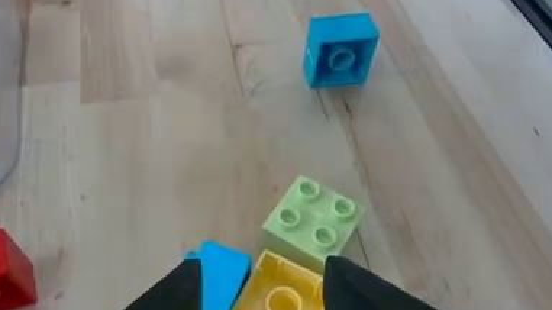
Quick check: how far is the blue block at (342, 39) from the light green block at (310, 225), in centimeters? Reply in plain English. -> A straight line from the blue block at (342, 39) to the light green block at (310, 225) would be 10.3 centimeters long.
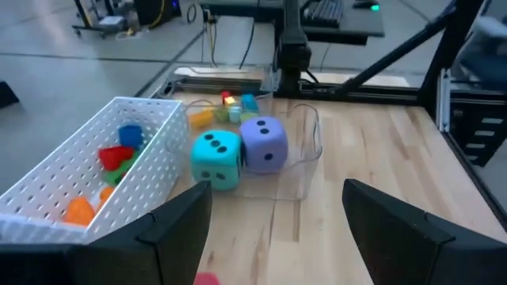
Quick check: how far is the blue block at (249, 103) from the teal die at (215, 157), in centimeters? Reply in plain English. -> A straight line from the blue block at (249, 103) to the teal die at (215, 157) would be 29.6 centimeters long.
